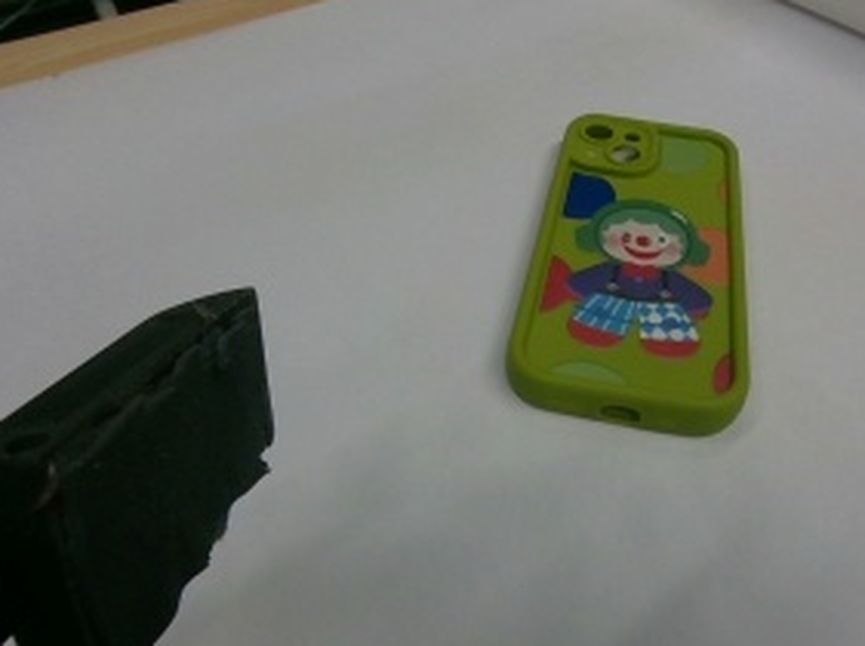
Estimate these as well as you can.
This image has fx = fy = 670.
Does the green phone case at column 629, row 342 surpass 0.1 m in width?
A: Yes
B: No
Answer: B
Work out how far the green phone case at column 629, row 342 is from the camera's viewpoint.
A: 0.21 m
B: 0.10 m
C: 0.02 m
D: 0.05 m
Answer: A
